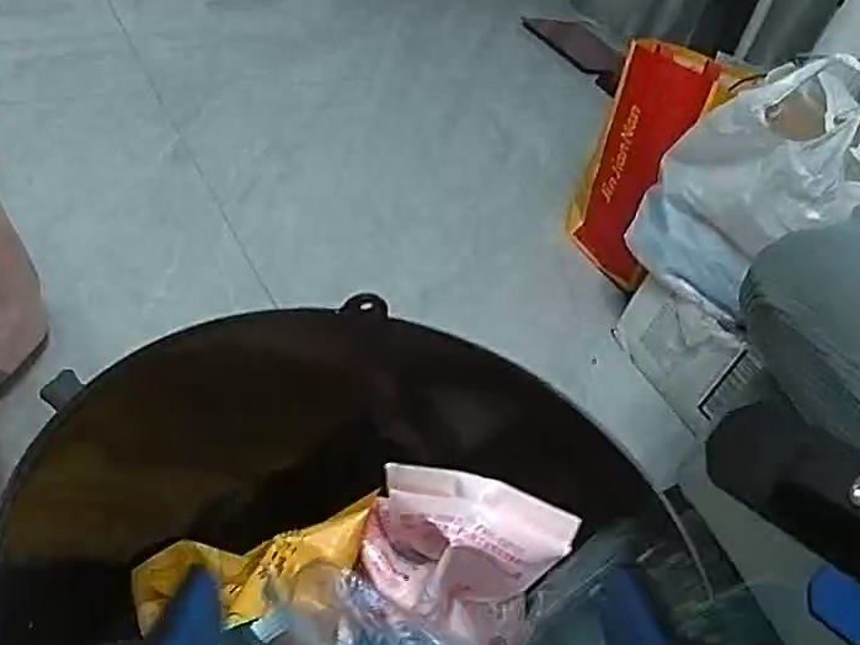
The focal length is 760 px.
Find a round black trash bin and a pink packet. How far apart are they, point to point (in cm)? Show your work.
Round black trash bin: at (230, 432), depth: about 26.9 cm
Pink packet: at (455, 549), depth: about 25.2 cm
Offset in the image plane: about 8.9 cm
Depth offset = 26.9 - 25.2 = 1.7 cm
Straight-line distance = sqrt(offset in the image plane^2 + depth offset^2) = sqrt(8.9^2 + 1.7^2) = 9.1 cm
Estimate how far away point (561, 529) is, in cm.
25.7
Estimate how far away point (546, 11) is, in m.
1.975
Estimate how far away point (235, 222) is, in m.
0.945
